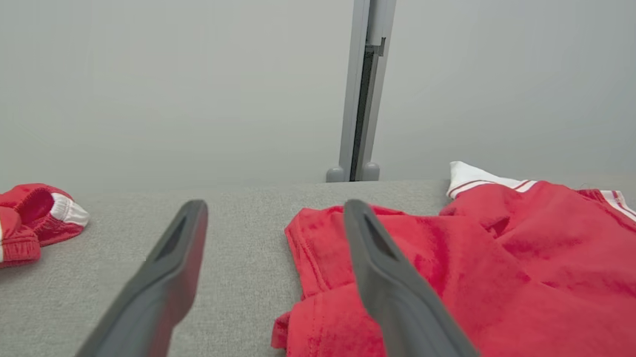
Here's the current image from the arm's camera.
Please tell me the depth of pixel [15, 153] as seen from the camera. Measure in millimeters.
I'd estimate 622mm.
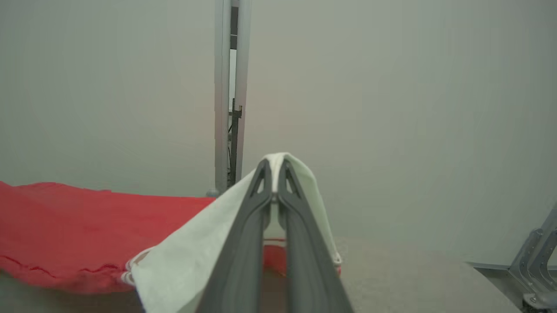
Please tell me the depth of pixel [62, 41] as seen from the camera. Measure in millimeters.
I'd estimate 520mm.
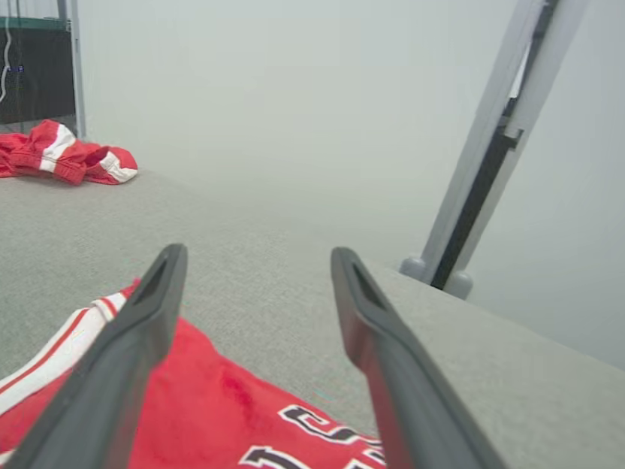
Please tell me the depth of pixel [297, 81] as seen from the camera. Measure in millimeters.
I'd estimate 742mm.
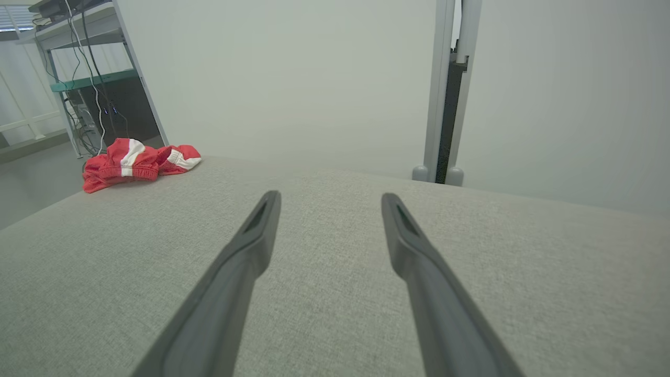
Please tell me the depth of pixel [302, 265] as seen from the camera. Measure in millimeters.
I'd estimate 232mm.
